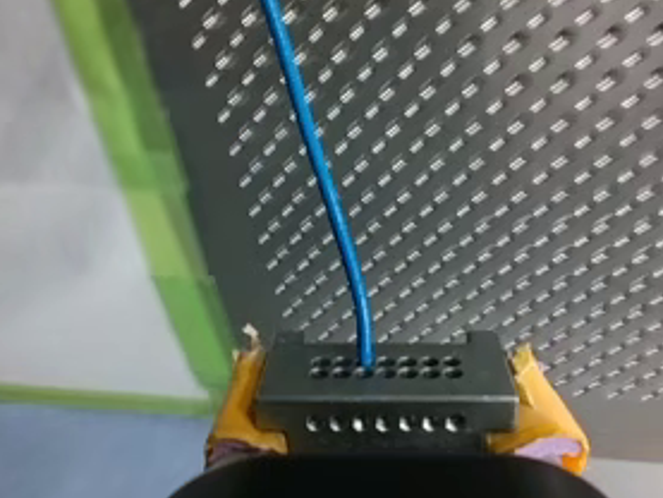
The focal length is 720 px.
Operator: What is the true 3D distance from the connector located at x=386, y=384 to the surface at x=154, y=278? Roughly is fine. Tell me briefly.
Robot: Roughly 0.38 meters.
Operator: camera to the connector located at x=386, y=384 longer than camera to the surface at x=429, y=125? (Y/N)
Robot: N
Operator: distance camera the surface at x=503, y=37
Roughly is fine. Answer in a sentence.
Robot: I'd estimate 0.32 meters.
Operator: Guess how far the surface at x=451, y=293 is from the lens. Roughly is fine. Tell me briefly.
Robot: Roughly 0.42 meters from the viewpoint.
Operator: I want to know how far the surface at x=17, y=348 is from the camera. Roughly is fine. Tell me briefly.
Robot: 0.57 meters.
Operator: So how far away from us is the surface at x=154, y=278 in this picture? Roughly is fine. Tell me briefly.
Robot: About 0.48 meters.
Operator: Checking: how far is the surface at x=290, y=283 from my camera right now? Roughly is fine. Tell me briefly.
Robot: Somewhere near 0.45 meters.
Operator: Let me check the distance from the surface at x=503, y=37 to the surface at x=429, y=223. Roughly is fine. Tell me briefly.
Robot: Somewhere around 0.11 meters.
